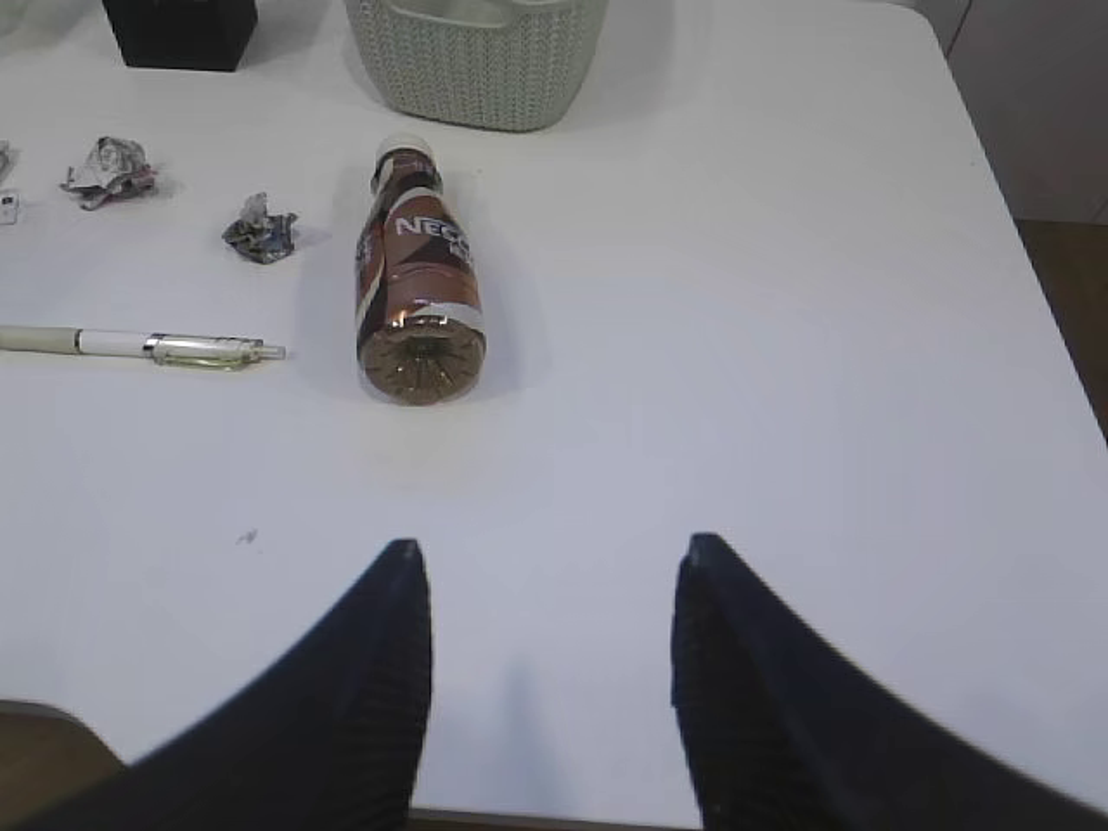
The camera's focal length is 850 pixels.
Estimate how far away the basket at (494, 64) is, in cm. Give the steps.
Actual span ≈ 13.5 cm
Edge pixels: (366, 65), (587, 65)
Apparent span = 587 − 366 = 221 px
Distance from the camera = focal length × actual span / apparent span = 850 × 13.5 / 221 = 51.9 cm
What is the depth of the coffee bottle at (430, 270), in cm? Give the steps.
Actual span ≈ 5.3 cm
Edge pixels: (357, 270), (471, 270)
Apparent span = 471 − 357 = 114 px
Distance from the camera = focal length × actual span / apparent span = 850 × 5.3 / 114 = 39.5 cm
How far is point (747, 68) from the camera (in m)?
0.60
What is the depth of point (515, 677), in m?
0.33
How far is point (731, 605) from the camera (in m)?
0.10
